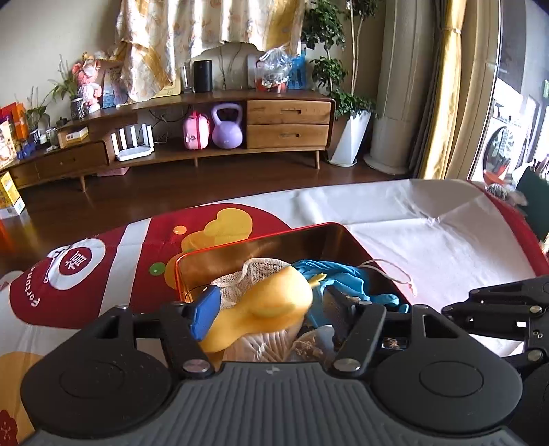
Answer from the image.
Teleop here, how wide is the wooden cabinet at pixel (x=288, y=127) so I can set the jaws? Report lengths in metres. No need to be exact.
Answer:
~0.14 metres
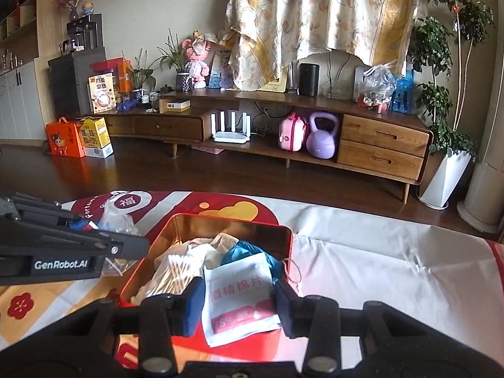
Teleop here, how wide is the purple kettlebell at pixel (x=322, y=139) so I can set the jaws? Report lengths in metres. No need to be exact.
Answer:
~0.14 metres
